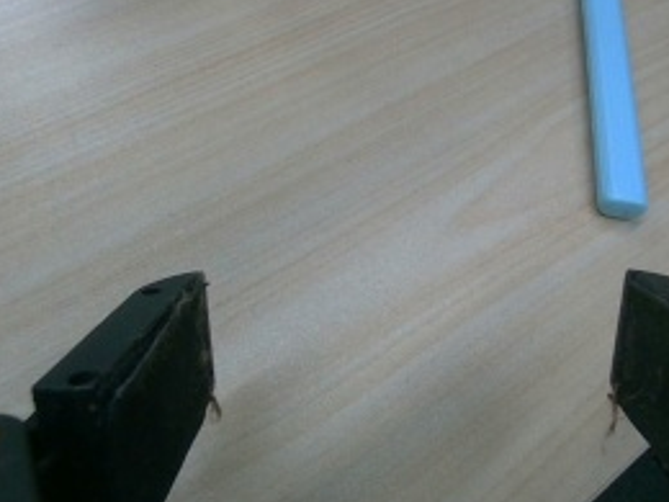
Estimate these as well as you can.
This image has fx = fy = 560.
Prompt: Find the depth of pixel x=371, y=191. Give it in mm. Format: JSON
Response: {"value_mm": 148}

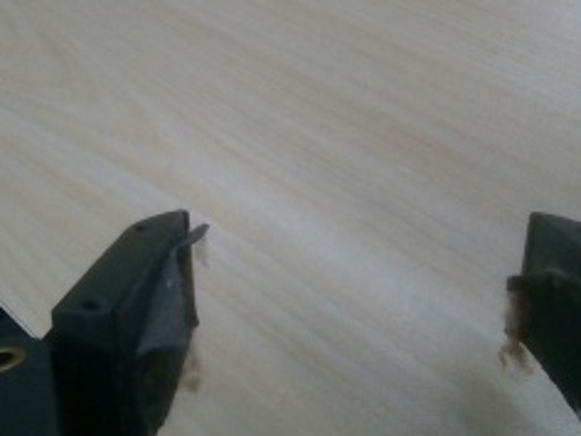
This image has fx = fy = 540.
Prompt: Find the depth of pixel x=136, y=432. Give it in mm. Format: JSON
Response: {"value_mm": 74}

